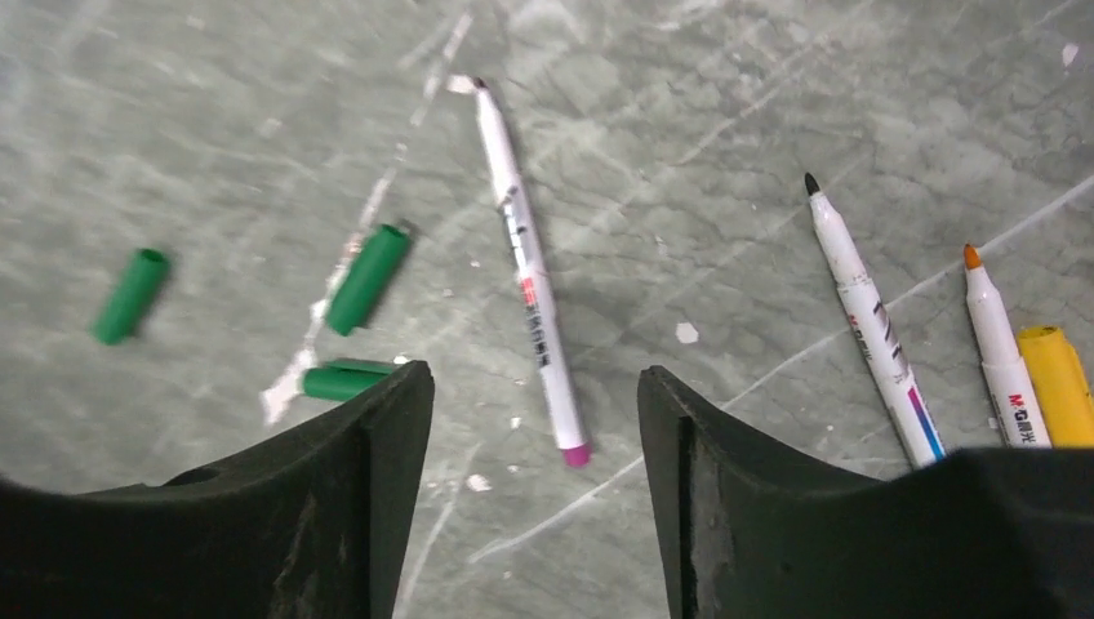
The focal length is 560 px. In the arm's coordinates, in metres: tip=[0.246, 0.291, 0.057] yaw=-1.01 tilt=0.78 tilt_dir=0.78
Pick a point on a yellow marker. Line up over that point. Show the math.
Yellow marker: pixel (1054, 364)
Going straight down, the gripper lands at: (567, 346)
Offset right in the image ~ 0.143 m
Offset up in the image ~ 0.002 m
Image right, in the arm's axes = (cos(yaw), sin(yaw)) = (cos(-1.01), sin(-1.01)) = (0.532, -0.847)
Image up, in the arm's axes = (-sin(yaw), cos(yaw)) = (0.847, 0.532)
Move = offset right * image right + offset up * image up = 0.143 * (0.532, -0.847) + 0.002 * (0.847, 0.532) = (0.078, -0.120) m
Goal = tip + move = (0.246, 0.291) + (0.078, -0.120) = (0.324, 0.171) m
Length of the move = sqrt(0.078**2 + (-0.120)**2) = 0.143 m
Already lined up (within 0.02 m)? 0.143 >= 0.02, so no
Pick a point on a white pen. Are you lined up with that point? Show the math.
White pen: pixel (867, 316)
Going straight down, the gripper lands at: (567, 346)
Offset right in the image ~ 0.093 m
Offset up in the image ~ 0.015 m
Image right, in the arm's axes = (cos(yaw), sin(yaw)) = (cos(-1.01), sin(-1.01)) = (0.532, -0.847)
Image up, in the arm's axes = (-sin(yaw), cos(yaw)) = (0.847, 0.532)
Move = offset right * image right + offset up * image up = 0.093 * (0.532, -0.847) + 0.015 * (0.847, 0.532) = (0.062, -0.071) m
Goal = tip + move = (0.246, 0.291) + (0.062, -0.071) = (0.308, 0.220) m
Length of the move = sqrt(0.062**2 + (-0.071)**2) = 0.094 m
Lined up (within 0.02 m)? 0.094 >= 0.02, so no
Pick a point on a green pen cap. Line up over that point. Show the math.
Green pen cap: pixel (127, 306)
Going straight down, the gripper lands at: (567, 346)
Offset right in the image ~ -0.174 m
Offset up in the image ~ 0.011 m
Image right, in the arm's axes = (cos(yaw), sin(yaw)) = (cos(-1.01), sin(-1.01)) = (0.532, -0.847)
Image up, in the arm's axes = (-sin(yaw), cos(yaw)) = (0.847, 0.532)
Move = offset right * image right + offset up * image up = -0.174 * (0.532, -0.847) + 0.011 * (0.847, 0.532) = (-0.083, 0.153) m
Goal = tip + move = (0.246, 0.291) + (-0.083, 0.153) = (0.163, 0.444) m
Length of the move = sqrt((-0.083)**2 + 0.153**2) = 0.174 m
Already lined up (within 0.02 m)? 0.174 >= 0.02, so no
